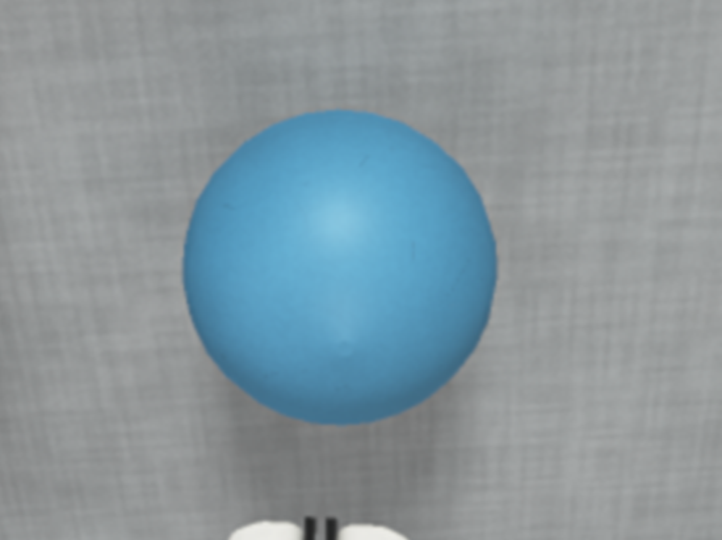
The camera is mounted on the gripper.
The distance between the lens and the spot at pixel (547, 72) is 6.4 inches.
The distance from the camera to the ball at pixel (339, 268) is 5.2 inches.
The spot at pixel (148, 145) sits 6.5 inches from the camera.
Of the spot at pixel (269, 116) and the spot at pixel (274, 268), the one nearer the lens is the spot at pixel (274, 268).
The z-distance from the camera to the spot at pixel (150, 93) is 6.4 inches.
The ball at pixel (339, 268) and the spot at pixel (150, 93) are 1.8 inches apart.
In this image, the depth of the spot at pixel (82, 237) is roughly 6.7 inches.
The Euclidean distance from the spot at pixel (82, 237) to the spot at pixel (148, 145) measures 0.7 inches.
